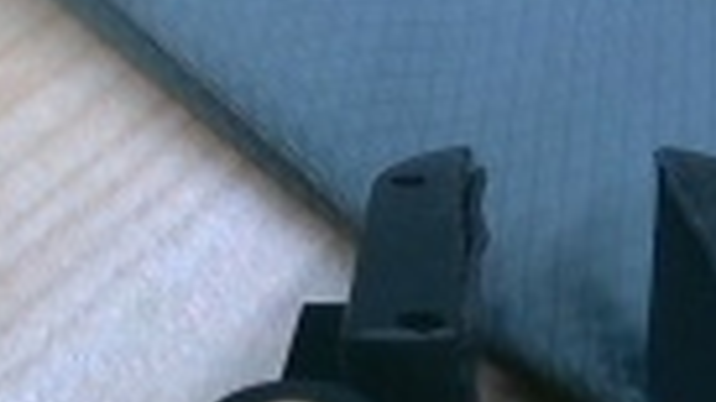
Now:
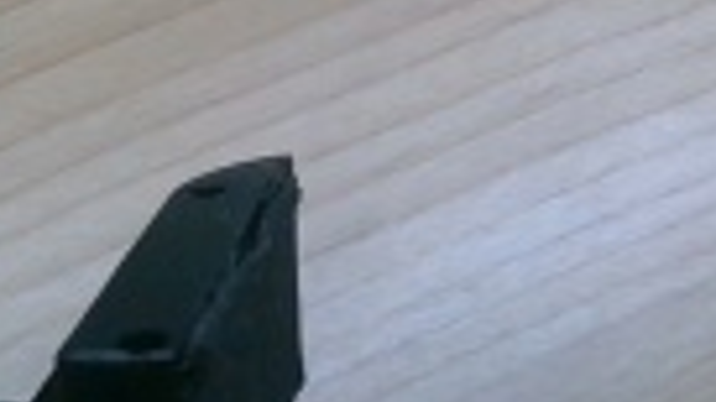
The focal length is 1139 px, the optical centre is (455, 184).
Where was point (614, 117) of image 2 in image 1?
out of view
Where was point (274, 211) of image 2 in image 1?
on the gripper
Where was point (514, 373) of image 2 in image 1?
out of view
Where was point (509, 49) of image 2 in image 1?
out of view
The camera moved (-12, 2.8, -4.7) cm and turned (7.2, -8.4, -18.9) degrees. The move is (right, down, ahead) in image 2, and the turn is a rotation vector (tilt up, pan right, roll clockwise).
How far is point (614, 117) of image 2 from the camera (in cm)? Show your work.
Match in image 1: out of view, so can't triangulate
Estimated depth ≈ 15.4 cm
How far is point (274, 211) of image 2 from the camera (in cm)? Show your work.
Match in image 1: it moves with the camera, so can't triangulate
Estimated depth ≈ 8.4 cm
